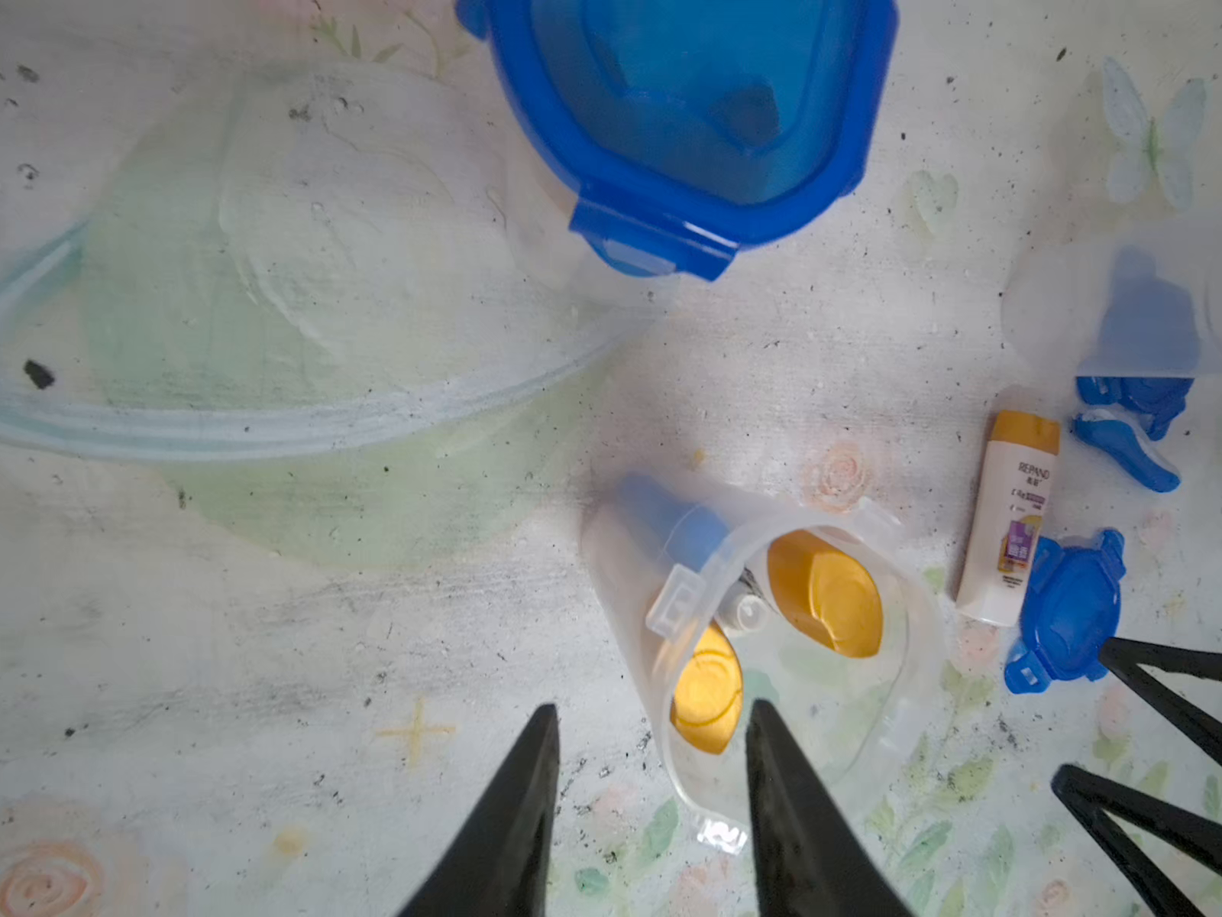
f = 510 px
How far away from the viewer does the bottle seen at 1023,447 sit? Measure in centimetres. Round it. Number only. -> 30
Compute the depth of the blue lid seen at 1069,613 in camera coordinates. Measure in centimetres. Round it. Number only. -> 35
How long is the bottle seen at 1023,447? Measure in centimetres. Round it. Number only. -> 12
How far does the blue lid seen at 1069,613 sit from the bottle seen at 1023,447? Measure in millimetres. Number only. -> 129
